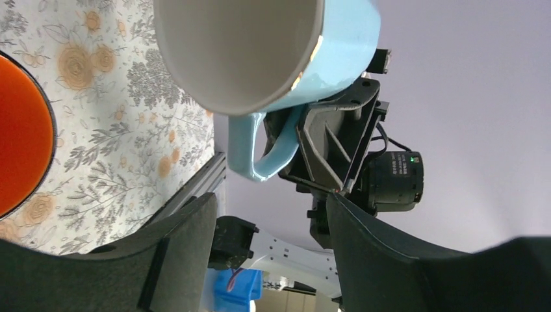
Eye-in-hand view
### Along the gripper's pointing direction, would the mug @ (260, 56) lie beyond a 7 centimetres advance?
No.

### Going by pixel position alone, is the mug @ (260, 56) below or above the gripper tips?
Above.

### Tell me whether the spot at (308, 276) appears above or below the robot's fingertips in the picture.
Below.

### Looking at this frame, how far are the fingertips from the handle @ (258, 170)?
Roughly 0.7 inches.

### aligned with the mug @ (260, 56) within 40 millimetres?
No.

